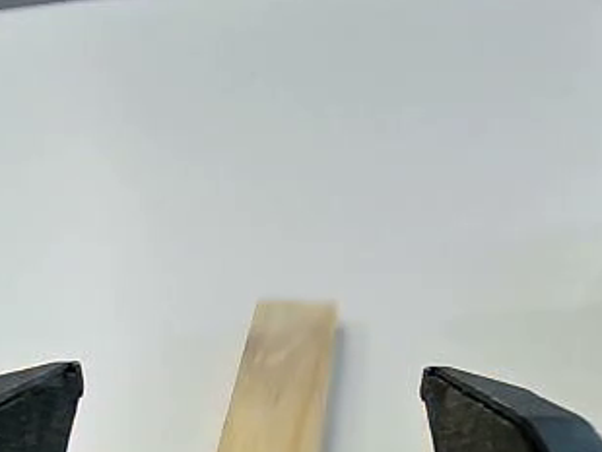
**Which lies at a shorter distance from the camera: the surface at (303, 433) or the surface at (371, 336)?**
The surface at (303, 433)

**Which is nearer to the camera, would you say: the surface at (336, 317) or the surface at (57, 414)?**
The surface at (57, 414)

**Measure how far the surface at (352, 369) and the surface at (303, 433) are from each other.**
Approximately 3.4 centimetres

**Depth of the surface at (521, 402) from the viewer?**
Approximately 7.5 centimetres

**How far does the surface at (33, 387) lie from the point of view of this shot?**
Approximately 7.8 centimetres

